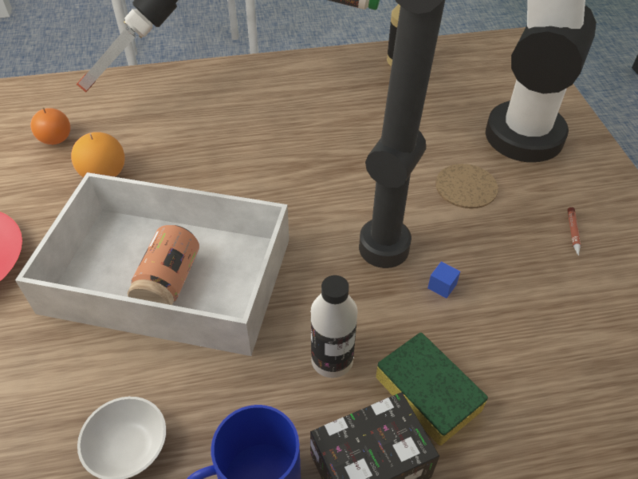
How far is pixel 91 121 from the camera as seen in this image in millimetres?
1102

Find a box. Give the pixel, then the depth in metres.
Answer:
[375, 444], 0.657 metres

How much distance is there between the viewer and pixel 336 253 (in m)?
0.908

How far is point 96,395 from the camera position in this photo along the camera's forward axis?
2.495ft

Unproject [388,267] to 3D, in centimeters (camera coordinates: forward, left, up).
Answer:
(88.4, -9.9, -3.9)

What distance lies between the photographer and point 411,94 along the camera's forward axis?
0.677m

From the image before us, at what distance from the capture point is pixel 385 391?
76.6 cm

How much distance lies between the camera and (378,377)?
0.769 metres

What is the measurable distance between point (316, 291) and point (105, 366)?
11.38 inches

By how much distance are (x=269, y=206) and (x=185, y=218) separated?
5.63 inches

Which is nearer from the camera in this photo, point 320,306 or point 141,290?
point 320,306

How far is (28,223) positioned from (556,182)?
82.6 centimetres

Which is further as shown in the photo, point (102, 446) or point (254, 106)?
point (254, 106)

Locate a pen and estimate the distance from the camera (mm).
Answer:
(574, 229), 926 mm

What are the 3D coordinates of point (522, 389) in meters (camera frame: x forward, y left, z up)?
(0.768, -0.250, -0.185)

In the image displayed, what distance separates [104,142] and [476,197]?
0.582m

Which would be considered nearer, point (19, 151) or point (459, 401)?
point (459, 401)

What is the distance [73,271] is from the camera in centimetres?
88.1

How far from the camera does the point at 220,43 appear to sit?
235.4 cm
